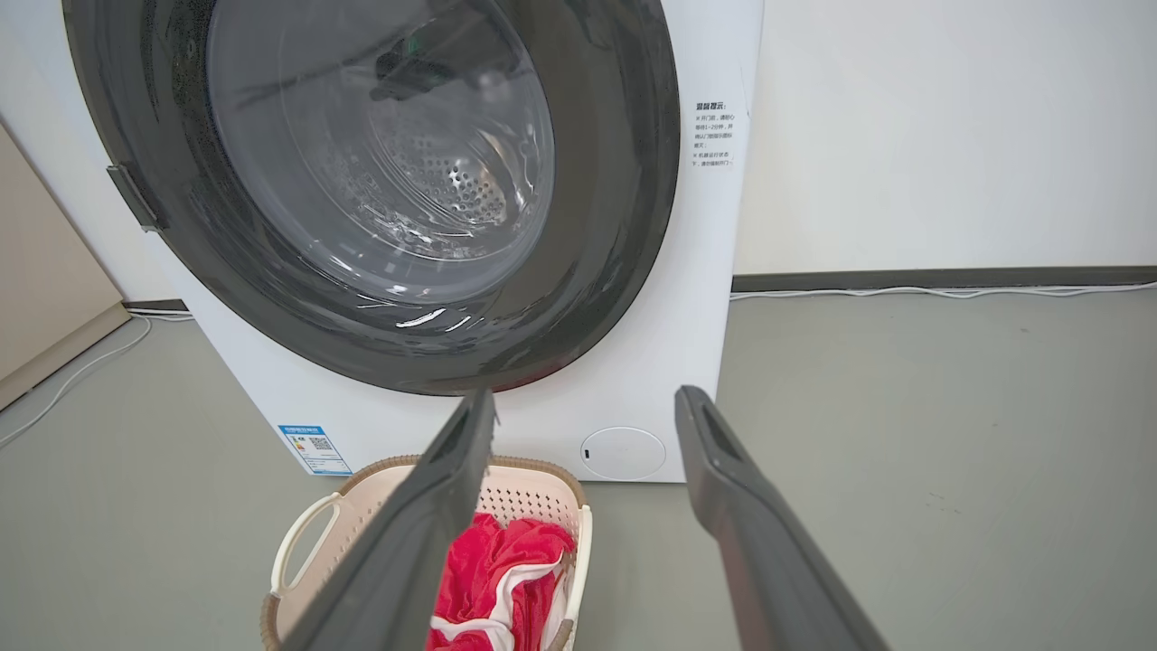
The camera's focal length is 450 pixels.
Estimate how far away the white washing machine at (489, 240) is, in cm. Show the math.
Actual size ≈ 60.6 cm
Edge pixels: (148, 240), (733, 240)
Apparent size = 733 - 148 = 585 px
Distance from the camera = focal length * actual size / apparent size = 450 * 60.6 / 585 = 46.6 cm
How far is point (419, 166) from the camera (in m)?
0.44
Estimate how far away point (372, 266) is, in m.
0.49
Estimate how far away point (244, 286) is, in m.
0.47
